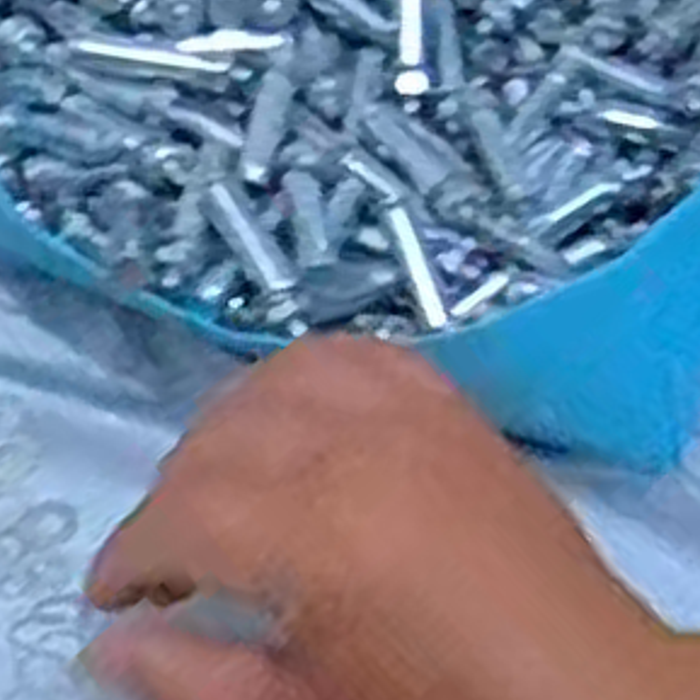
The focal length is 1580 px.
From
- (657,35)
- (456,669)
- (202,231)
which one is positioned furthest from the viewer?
(657,35)

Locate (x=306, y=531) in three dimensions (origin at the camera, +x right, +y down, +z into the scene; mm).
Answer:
(-9, 38, 339)

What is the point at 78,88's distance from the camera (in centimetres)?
50.0

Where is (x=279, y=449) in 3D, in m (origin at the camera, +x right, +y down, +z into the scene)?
(-0.015, 0.022, 0.357)

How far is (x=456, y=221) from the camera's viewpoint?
47.6cm

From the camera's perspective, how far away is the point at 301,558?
338mm

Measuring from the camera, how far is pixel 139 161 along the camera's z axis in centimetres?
48.3

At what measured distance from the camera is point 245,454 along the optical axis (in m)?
0.358

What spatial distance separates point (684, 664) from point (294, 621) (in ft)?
0.289

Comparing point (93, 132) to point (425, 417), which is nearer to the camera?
point (425, 417)

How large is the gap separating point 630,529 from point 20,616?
0.605 ft

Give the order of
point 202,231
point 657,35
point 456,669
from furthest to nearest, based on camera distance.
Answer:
point 657,35 → point 202,231 → point 456,669

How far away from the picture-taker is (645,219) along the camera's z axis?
498 millimetres

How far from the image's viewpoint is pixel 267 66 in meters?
0.500

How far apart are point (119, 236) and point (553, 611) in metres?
0.203

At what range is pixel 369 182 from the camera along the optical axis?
1.566 feet

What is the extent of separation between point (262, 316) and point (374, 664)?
138mm

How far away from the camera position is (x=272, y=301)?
1.478ft

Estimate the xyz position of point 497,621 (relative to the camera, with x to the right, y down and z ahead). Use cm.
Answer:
(3.1, 5.6, 33.5)

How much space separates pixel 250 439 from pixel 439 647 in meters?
0.065

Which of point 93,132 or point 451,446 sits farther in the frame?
point 93,132

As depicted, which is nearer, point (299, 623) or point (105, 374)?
point (299, 623)

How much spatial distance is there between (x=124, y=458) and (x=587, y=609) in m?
0.209
